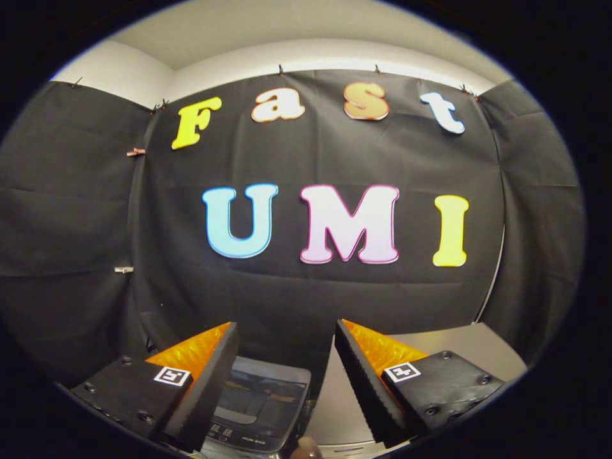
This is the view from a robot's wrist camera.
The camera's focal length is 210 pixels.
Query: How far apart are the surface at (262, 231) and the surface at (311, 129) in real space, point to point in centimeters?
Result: 50.0 centimeters
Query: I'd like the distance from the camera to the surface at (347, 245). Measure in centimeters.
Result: 70.8 centimeters
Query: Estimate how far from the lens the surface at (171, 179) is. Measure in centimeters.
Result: 83.6 centimeters
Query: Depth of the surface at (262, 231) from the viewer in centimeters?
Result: 75.7 centimeters
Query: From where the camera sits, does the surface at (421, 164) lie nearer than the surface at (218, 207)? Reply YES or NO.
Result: YES
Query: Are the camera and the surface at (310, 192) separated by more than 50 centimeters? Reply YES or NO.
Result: YES
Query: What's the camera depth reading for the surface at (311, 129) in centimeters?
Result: 74.1 centimeters
